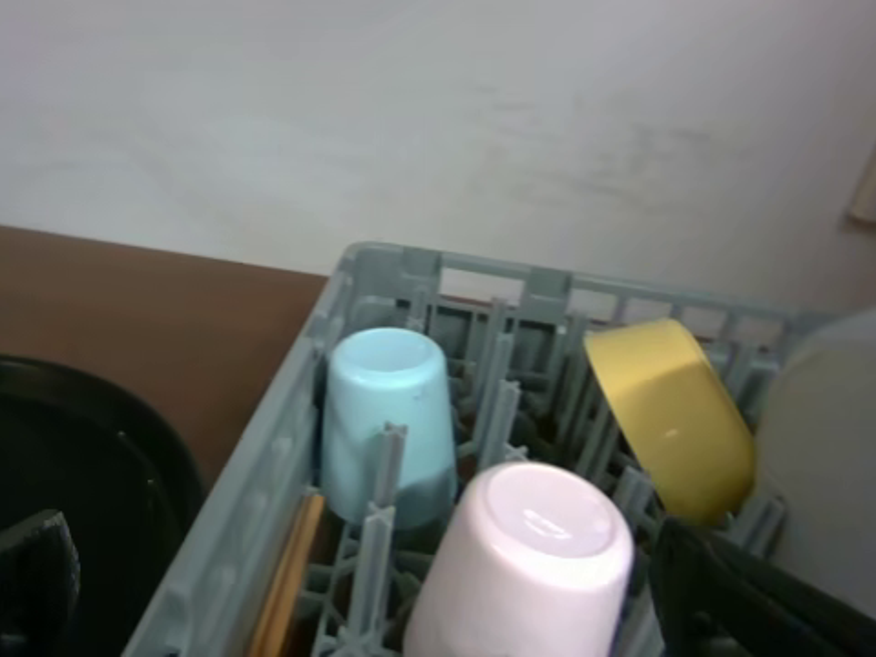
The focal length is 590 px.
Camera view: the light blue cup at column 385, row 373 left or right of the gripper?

Right, that's it.

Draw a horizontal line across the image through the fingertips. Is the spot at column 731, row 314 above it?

Yes.

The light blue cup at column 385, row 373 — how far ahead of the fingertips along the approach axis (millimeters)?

Approximately 170 millimetres.

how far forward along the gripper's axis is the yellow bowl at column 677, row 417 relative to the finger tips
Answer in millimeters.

Estimated 161 millimetres.

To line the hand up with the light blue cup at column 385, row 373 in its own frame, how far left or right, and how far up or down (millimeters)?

It's 13 millimetres right and 63 millimetres down.

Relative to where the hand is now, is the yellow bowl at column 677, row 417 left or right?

That's right.

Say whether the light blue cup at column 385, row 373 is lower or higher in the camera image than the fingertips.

The light blue cup at column 385, row 373 is higher in the camera image.

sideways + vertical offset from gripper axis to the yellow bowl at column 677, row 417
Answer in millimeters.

Go 149 millimetres right and 80 millimetres down.

